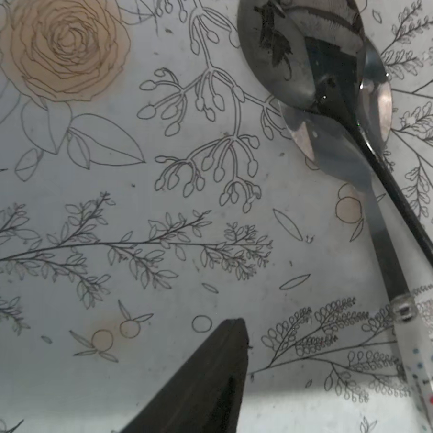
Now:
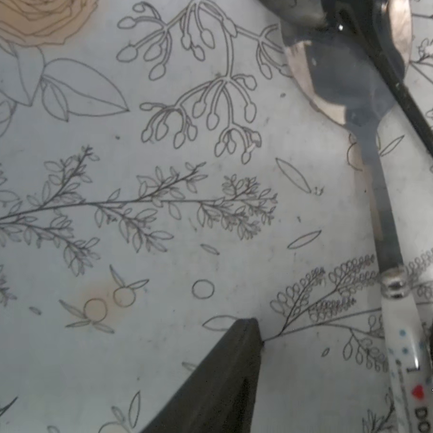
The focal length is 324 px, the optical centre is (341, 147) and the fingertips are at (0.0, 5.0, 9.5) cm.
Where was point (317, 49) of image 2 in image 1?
[314, 120]
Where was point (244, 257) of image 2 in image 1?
[240, 296]
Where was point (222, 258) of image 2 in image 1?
[220, 296]
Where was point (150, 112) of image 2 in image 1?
[164, 164]
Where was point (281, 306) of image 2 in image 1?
[271, 341]
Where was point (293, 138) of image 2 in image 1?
[289, 191]
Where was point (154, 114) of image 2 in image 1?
[167, 166]
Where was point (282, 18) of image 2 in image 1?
[277, 90]
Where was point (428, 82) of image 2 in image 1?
[408, 148]
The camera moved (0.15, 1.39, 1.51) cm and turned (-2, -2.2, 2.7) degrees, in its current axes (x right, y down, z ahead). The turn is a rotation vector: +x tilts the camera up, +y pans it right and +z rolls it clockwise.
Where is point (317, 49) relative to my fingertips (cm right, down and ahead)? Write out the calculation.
Match in image 1: (314, 120)
Lens distortion: small
Corrected for the turn = (314, 120) rotated by (2, 2.2, -2.7) degrees = (325, 110)
Shift in y = 110 − 49 = 61 px
Pixels from centre = 110 − 147 = -37 px
Depth = (focal length × move down − pixels from centre × move ahead) / shift = (324 × 1.39 − (-37) × 1.51) / 61 = (450.36 − (-55.87)) / 61 = 506.23 / 61 = 8.3 cm
Right of the camera = (x − centre x) × depth / focal length = (317 − 341) × 8.3 / 324 = -0.6 cm
Down from the camera = (y − centre y) × depth / focal length = (49 − 147) × 8.3 / 324 = -2.5 cm
From the fingertips = (right, down, depth) − fingertips = (-0.6, -2.5, 8.3) − (0.0, 5.0, 9.5) = (-0.6, -7.5, -1.2) cm
Between the fingers? no
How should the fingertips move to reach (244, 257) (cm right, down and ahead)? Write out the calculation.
Match in image 1: (240, 296)
Lens distortion: small, but non-square pixels can throw off triangulation
Depth ≈ 9.8 cm
Right of the camera ≈ -2.9 cm
Down from the camera ≈ 3.1 cm
From the fingertips = (right, down, depth) − fingertips = (-2.9, 3.1, 9.8) − (0.0, 5.0, 9.5) = (-2.9, -1.9, 0.3) cm
Between the fingers? maybe
